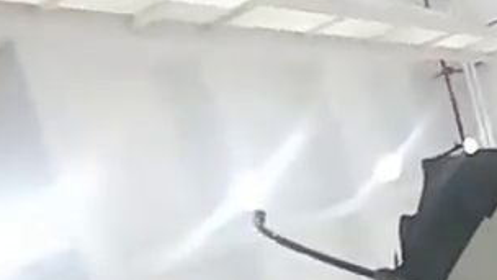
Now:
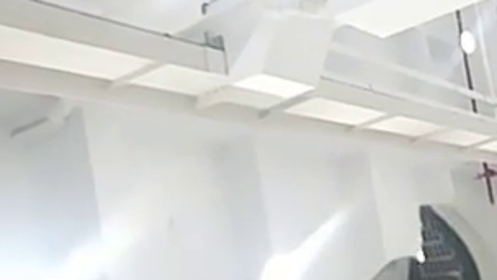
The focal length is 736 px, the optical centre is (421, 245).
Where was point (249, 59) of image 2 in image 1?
out of view
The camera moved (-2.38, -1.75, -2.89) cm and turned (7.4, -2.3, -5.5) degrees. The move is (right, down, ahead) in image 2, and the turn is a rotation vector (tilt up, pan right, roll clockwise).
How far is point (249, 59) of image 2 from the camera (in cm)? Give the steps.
In image 1: out of view, so can't triangulate
Depth: about 581.5 cm
